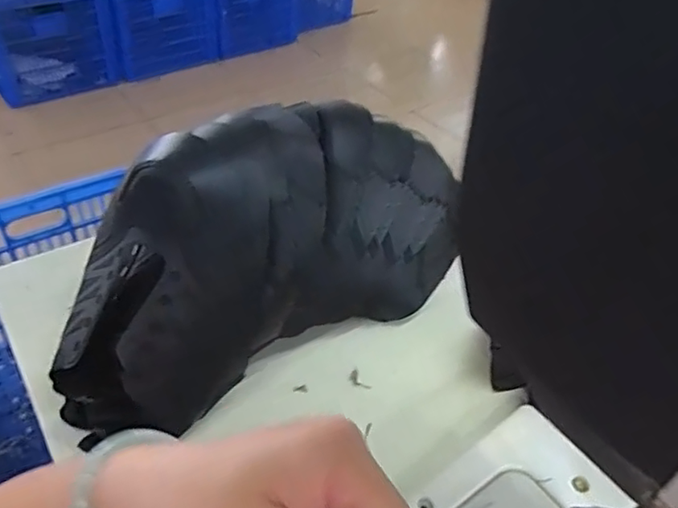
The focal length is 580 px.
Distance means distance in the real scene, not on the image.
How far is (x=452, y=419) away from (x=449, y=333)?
0.324ft

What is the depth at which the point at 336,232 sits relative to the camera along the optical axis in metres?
0.485

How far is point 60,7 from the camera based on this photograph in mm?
2175

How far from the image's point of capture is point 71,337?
433mm

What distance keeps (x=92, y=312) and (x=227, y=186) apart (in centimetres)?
13.8

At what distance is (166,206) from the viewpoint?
0.420m

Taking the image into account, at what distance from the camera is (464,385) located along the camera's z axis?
0.524 m

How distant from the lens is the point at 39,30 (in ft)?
7.137

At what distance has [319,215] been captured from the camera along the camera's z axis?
1.522 ft

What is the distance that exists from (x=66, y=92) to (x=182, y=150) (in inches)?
91.06

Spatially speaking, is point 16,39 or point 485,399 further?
point 16,39

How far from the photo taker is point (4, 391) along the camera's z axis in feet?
3.250

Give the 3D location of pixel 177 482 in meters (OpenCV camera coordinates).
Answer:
(-0.059, 0.084, 0.211)

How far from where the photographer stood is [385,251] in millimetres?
509

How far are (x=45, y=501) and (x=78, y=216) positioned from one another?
789 millimetres

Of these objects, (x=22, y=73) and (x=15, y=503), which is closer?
(x=15, y=503)

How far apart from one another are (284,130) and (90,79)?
7.432ft

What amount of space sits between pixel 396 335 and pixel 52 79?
227.3 centimetres

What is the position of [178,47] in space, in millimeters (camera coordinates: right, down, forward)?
(-722, -929, 2575)

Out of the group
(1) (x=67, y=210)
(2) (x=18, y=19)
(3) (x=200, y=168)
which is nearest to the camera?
(3) (x=200, y=168)

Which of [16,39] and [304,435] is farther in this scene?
[16,39]

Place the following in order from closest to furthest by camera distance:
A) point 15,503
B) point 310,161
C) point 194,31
point 15,503 → point 310,161 → point 194,31

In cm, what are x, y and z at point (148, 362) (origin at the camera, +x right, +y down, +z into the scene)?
(-13.8, 7.9, 41.6)
